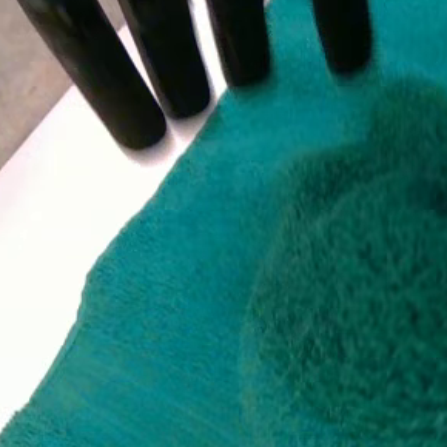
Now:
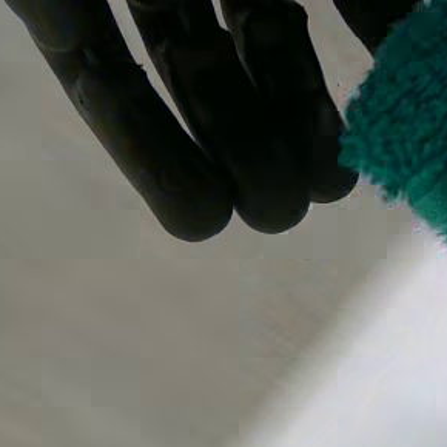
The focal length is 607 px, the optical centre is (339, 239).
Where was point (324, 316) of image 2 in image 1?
out of view
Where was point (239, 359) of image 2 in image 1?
out of view
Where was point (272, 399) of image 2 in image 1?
out of view
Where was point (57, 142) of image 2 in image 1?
out of view
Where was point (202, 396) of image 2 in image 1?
out of view
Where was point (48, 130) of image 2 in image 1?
out of view
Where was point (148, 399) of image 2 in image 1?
out of view
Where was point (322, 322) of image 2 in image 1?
out of view
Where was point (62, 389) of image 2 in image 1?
out of view
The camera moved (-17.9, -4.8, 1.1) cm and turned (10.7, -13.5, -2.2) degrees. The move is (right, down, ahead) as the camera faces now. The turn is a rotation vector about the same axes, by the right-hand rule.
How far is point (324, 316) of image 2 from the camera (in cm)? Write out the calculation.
Match in image 1: out of view, so can't triangulate
Estimated depth ≈ 61.3 cm
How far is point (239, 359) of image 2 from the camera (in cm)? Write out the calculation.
Match in image 1: out of view, so can't triangulate
Estimated depth ≈ 58.3 cm
